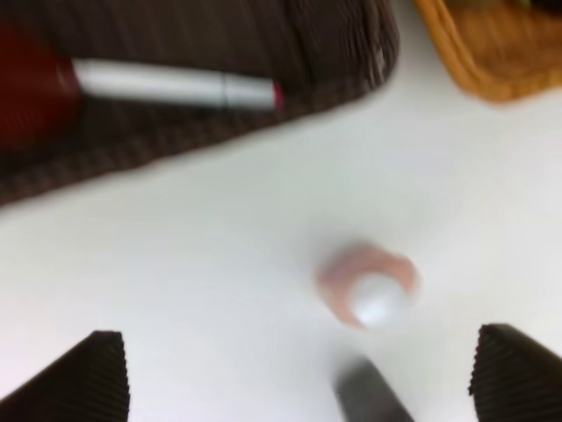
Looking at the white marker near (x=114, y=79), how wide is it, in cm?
Around 2.3 cm, I'd say.

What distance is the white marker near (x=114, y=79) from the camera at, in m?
The camera is 0.340 m from the white marker near (x=114, y=79).

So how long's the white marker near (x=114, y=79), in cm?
About 12.9 cm, I think.

